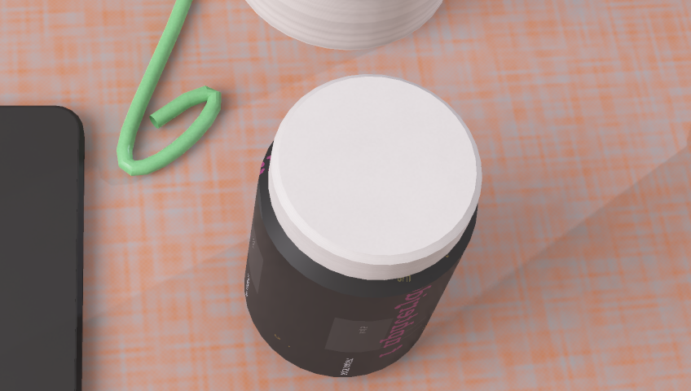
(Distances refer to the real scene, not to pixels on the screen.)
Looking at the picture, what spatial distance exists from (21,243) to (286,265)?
0.367ft

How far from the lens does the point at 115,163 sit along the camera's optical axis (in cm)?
47.3

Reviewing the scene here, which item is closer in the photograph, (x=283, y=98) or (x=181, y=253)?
(x=181, y=253)

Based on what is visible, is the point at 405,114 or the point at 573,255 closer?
the point at 405,114

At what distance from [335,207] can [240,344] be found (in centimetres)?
10.2

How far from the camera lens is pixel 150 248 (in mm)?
460

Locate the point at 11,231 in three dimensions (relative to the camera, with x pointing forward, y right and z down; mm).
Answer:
(448, -112, 12)

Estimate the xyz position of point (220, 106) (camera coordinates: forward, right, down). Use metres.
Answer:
(0.483, -0.045, -0.032)

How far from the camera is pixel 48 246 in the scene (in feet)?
1.47

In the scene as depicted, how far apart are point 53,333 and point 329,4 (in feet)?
0.49

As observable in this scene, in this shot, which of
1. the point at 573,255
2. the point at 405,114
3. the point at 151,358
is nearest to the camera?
the point at 405,114

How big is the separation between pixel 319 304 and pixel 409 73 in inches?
5.57

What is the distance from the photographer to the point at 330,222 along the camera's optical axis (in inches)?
14.30

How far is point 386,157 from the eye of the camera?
37.4 cm

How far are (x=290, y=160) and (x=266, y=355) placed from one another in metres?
0.10

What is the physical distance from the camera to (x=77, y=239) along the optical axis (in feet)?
1.48

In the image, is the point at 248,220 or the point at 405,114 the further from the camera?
the point at 248,220

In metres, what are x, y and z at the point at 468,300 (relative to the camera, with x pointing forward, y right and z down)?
(0.466, 0.043, 0.037)

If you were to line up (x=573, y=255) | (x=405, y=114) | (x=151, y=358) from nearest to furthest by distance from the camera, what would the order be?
(x=405, y=114), (x=151, y=358), (x=573, y=255)

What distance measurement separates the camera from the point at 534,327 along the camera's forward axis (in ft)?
1.53

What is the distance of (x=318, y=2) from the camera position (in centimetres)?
47.7

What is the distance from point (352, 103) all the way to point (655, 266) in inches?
6.19

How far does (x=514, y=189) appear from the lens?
19.18 inches
